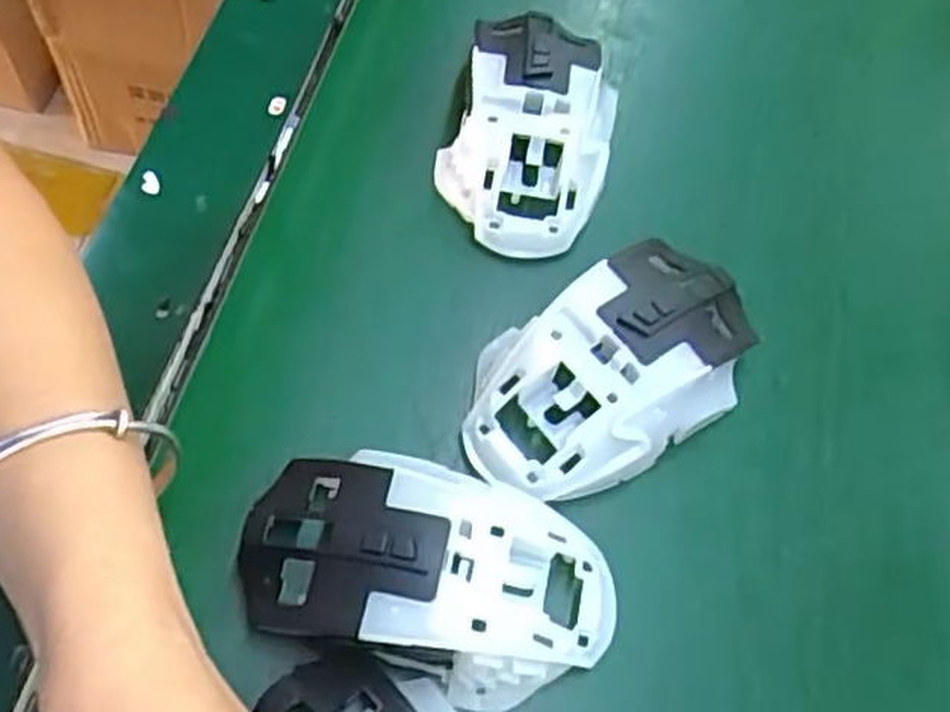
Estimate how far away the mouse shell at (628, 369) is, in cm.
32.8
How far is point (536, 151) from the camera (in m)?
0.359
